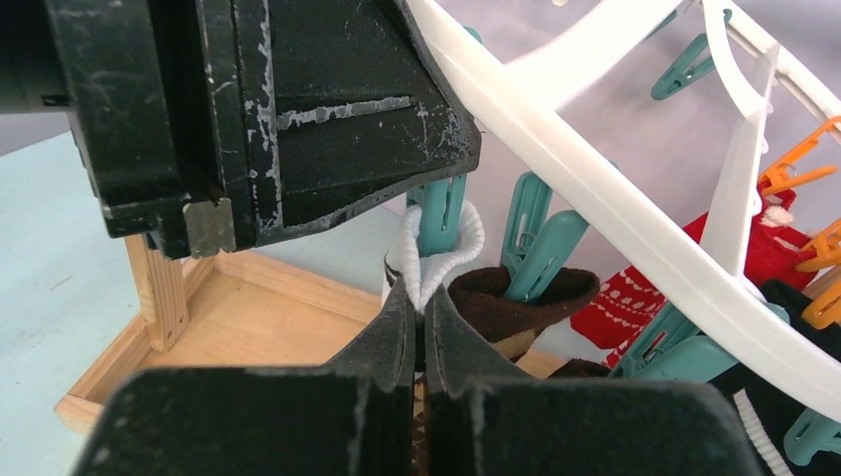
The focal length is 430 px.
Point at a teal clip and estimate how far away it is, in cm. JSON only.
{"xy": [541, 240], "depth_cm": 14.2}
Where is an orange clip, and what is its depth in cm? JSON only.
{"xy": [775, 176], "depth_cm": 33.9}
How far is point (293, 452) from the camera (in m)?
0.030
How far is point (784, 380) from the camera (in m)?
0.119
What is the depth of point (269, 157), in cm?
7.2
